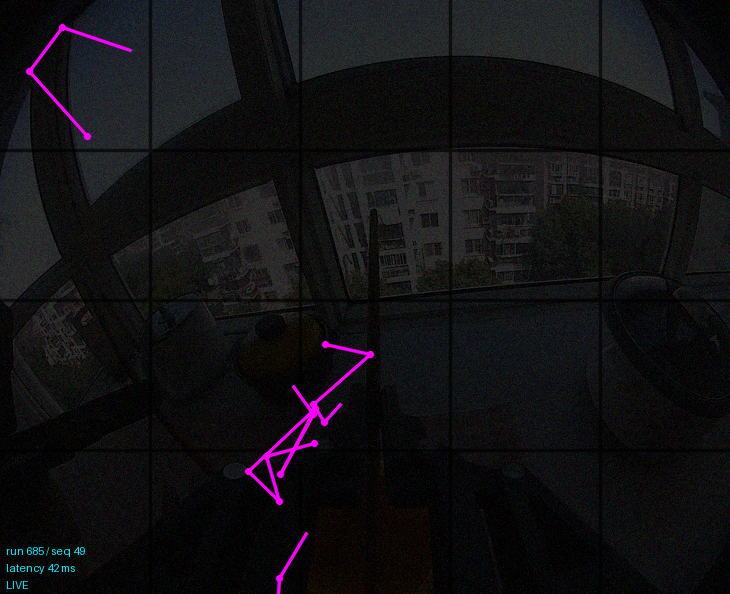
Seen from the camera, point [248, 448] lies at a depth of 36.9 centimeters.
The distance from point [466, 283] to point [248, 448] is 49.5 centimeters.
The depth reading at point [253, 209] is 47.5 centimeters.
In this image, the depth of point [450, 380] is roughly 41.2 centimeters.
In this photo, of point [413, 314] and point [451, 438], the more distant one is point [413, 314].
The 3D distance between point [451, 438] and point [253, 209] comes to 50.9 centimeters.
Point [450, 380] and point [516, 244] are 28.9 centimeters apart.
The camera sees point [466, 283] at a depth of 53.7 centimeters.
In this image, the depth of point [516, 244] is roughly 47.0 centimeters.
